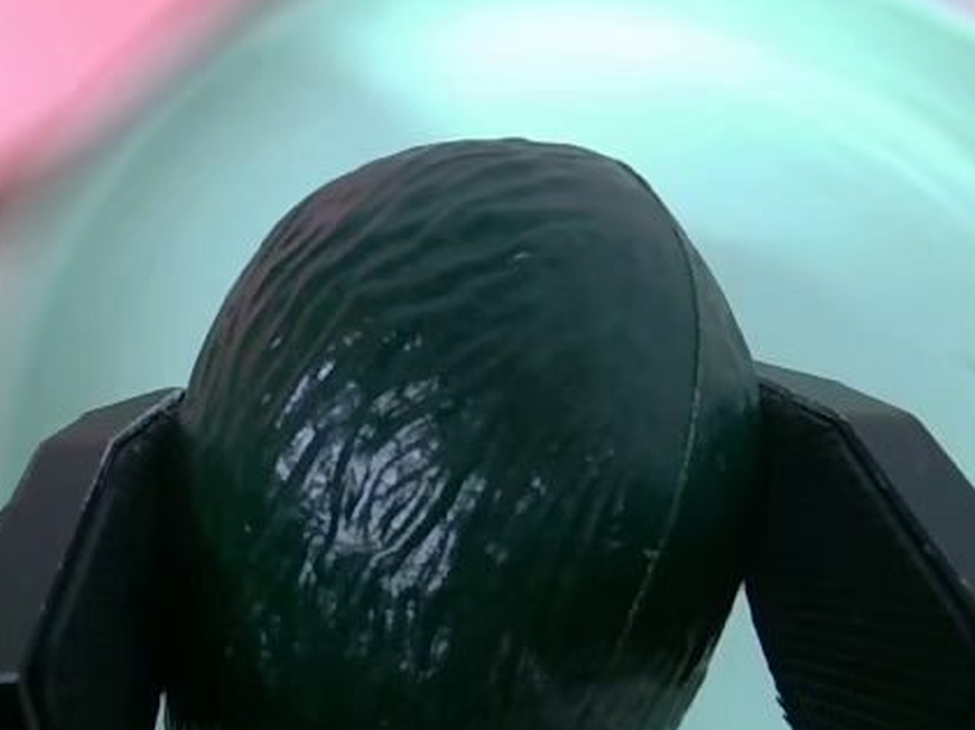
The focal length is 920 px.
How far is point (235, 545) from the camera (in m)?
0.07
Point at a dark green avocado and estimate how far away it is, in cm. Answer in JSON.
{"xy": [473, 418], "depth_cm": 6.8}
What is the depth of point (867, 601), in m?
0.07
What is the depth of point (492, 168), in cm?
8.4
